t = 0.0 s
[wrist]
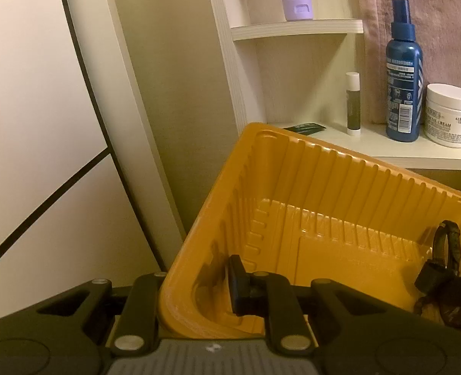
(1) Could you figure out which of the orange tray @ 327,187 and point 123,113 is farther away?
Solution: point 123,113
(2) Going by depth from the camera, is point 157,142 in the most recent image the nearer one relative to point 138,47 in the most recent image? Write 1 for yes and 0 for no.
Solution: 0
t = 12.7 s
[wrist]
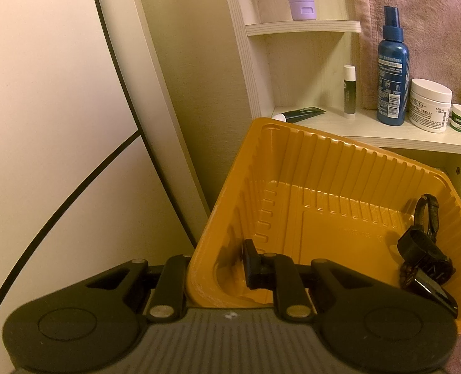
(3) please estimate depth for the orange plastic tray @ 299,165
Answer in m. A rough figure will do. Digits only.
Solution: 0.25
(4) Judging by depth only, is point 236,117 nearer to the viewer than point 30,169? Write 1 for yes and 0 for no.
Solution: 0
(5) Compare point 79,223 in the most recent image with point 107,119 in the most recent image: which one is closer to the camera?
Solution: point 79,223 in the most recent image
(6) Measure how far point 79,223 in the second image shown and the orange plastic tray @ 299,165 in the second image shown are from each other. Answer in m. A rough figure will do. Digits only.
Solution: 0.27
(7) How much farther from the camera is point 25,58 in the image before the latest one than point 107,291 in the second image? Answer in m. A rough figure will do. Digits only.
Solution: 0.16
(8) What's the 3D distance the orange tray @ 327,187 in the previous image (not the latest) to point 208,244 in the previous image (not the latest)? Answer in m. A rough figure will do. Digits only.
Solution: 0.17
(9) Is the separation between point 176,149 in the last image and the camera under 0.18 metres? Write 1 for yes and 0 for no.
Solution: 0
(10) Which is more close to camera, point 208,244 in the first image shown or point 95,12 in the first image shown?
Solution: point 208,244 in the first image shown
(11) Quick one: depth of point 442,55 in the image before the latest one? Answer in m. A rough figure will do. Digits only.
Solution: 0.24
